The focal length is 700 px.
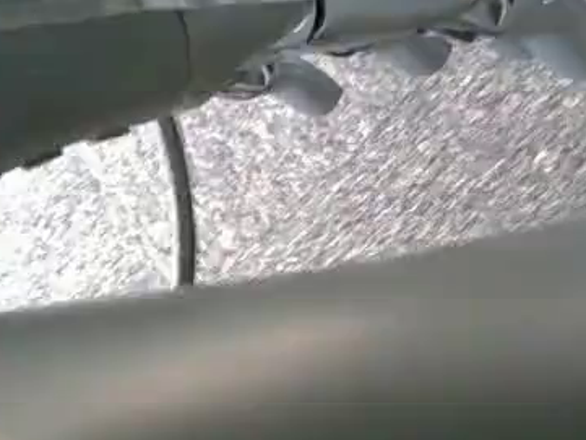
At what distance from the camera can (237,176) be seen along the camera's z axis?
0.512 m

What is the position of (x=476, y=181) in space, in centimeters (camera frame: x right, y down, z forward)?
(12.1, -2.6, 44.6)

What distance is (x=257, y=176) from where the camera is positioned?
0.506 meters

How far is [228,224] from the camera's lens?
509 mm

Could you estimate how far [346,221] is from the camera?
47.7 centimetres

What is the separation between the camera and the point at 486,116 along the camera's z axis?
1.479 feet

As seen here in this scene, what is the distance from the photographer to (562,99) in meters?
0.433

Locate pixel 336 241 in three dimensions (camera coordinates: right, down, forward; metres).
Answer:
(0.031, 0.015, 0.479)

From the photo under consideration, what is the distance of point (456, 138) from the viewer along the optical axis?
456mm

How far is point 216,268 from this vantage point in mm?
511

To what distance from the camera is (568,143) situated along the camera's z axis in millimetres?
427
